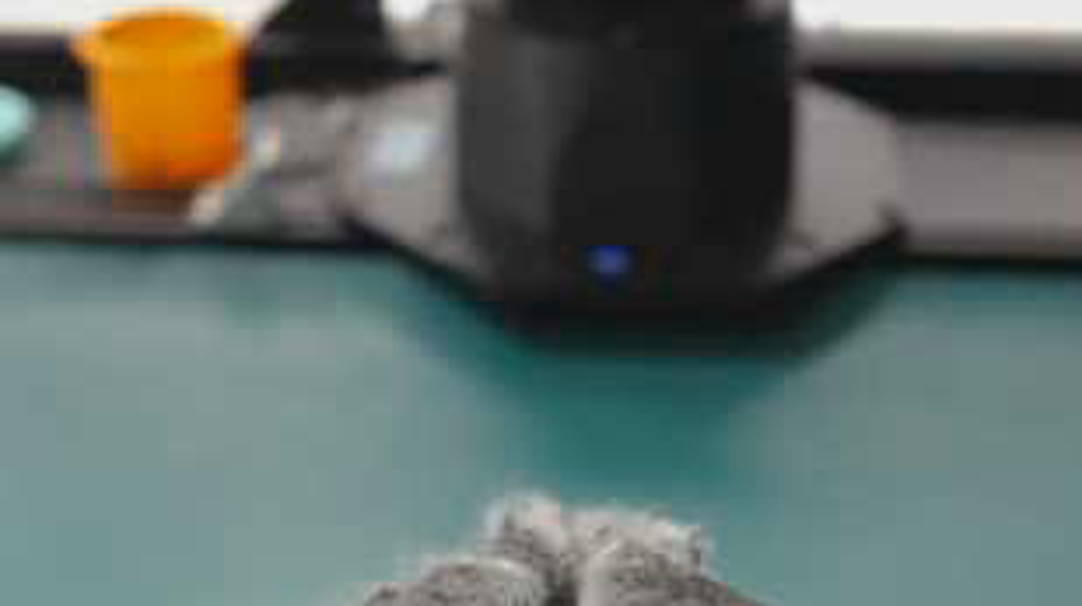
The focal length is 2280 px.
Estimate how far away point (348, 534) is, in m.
0.67
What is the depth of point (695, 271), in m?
0.77
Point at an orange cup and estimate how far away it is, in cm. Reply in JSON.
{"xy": [169, 64], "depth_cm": 85.2}
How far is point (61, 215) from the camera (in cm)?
84.3
